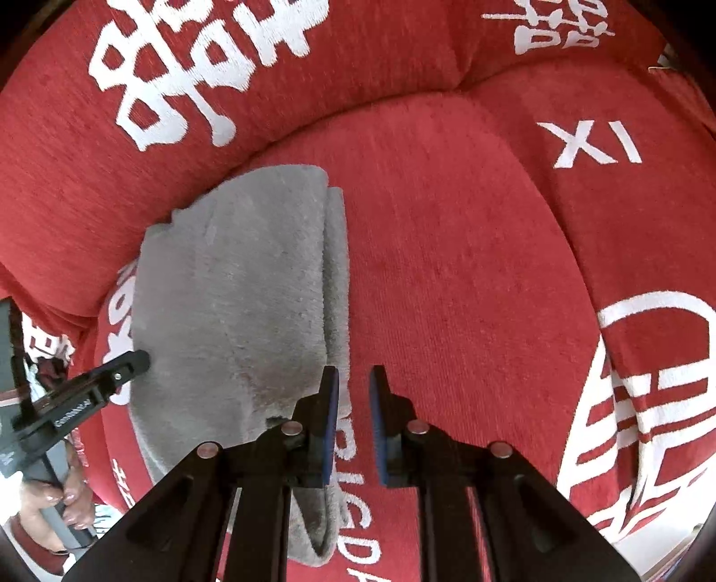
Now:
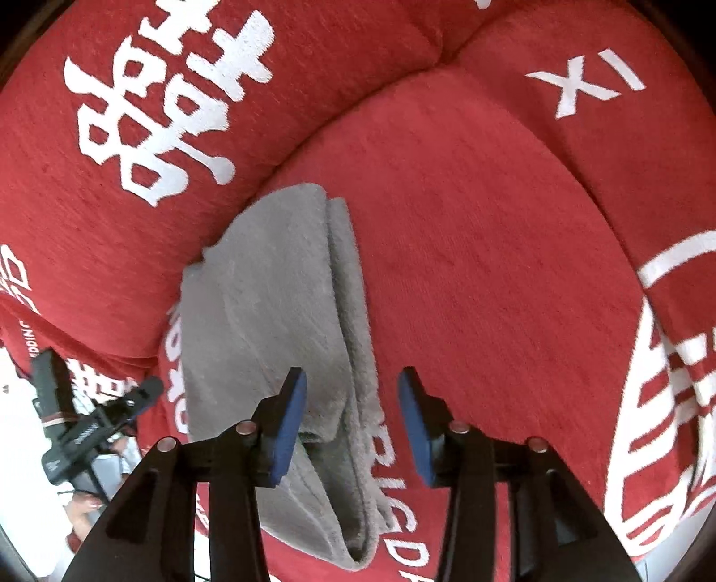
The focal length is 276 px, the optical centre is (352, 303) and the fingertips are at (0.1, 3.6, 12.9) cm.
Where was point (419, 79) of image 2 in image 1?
[436, 98]
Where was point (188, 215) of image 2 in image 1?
[171, 169]
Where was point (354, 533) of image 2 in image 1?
[313, 528]
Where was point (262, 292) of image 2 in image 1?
[243, 265]
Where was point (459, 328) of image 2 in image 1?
[437, 334]
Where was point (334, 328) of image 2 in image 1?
[318, 314]
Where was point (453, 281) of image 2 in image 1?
[438, 290]
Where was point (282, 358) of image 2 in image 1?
[256, 337]
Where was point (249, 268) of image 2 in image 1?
[232, 238]
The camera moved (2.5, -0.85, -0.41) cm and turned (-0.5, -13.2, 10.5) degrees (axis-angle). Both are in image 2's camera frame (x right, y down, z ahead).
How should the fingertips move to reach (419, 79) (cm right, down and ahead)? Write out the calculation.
Match in image 1: (436, 98)
Lens distortion: too large to triangulate
Depth by eye ≈ 17.2 cm
Right of the camera ≈ 5.7 cm
Down from the camera ≈ -19.2 cm
Offset = (right, down, depth) − fingertips = (5.7, -19.2, 17.2) − (0.1, 3.6, 12.9) = (5.6, -22.8, 4.3) cm
Would the fingertips close on that exact spot? no
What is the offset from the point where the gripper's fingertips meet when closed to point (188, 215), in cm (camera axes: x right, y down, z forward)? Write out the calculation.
Match in image 1: (171, 169)
Lens distortion: too large to triangulate
Depth by eye ≈ 22.5 cm
Right of the camera ≈ -16.1 cm
Down from the camera ≈ -8.7 cm
Offset = (right, down, depth) − fingertips = (-16.1, -8.7, 22.5) − (0.1, 3.6, 12.9) = (-16.2, -12.3, 9.6) cm
Would the fingertips close on that exact spot? no
